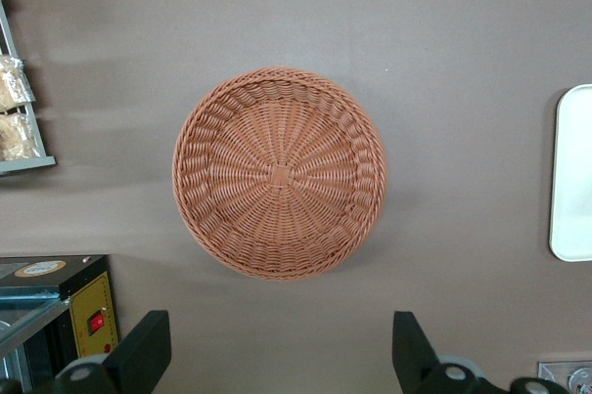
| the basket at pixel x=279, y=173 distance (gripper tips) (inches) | 16.1 |
